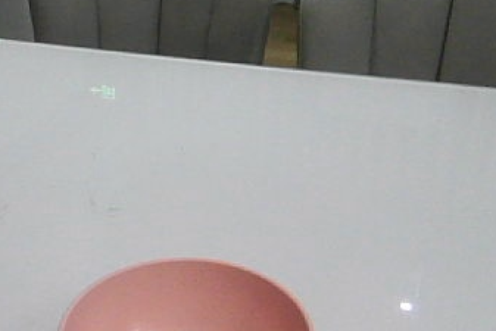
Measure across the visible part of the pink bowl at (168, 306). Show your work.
True size ~ 13.1 cm
Opposite edges: (61, 329), (311, 329)
Apparent size = 311 - 61 = 250 px
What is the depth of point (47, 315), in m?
0.485
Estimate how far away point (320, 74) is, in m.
0.895
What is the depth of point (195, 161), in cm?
68.9
